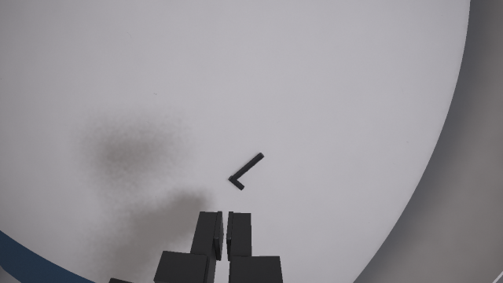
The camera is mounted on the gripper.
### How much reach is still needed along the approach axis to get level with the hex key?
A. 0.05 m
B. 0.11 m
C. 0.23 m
A.

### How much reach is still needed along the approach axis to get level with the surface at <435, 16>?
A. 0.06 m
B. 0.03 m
A.

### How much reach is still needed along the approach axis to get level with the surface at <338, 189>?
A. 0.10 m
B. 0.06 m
B.

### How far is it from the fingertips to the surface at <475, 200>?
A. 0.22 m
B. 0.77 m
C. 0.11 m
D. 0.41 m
A.

